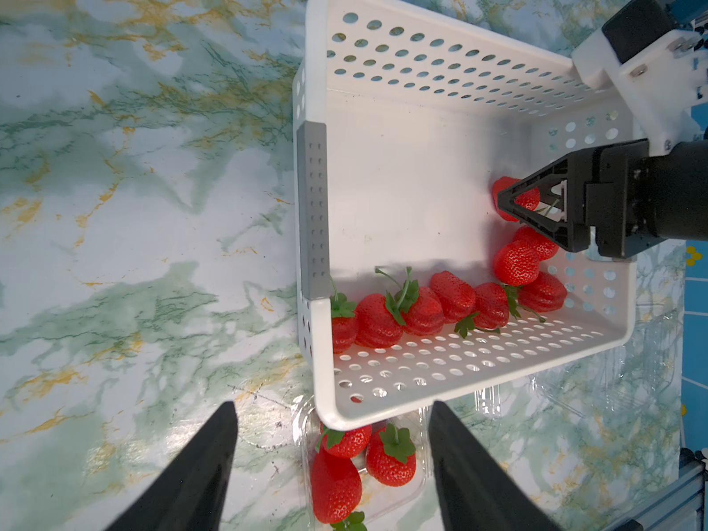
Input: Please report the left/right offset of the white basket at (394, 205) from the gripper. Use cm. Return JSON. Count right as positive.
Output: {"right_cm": 5.9}
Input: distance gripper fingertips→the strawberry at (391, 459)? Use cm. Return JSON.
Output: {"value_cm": 17.7}
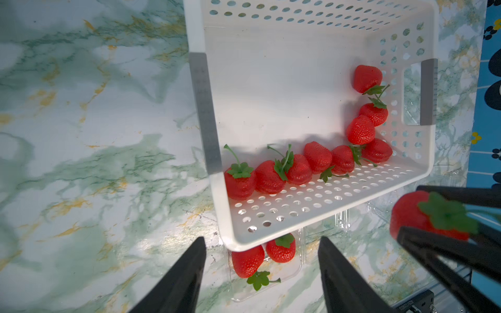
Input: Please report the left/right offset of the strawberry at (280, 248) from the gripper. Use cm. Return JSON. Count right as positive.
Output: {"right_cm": 2.9}
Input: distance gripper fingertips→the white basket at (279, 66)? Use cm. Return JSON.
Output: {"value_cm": 20.4}
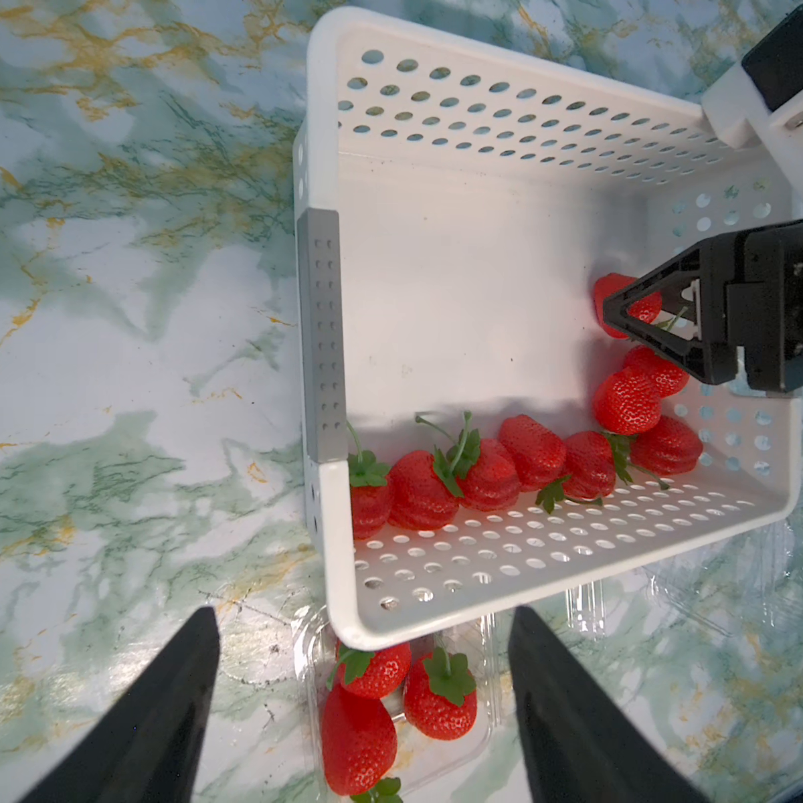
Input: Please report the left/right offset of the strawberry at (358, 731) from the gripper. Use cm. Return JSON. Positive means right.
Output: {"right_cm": 0.2}
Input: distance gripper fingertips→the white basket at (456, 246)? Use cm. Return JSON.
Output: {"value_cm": 22.1}
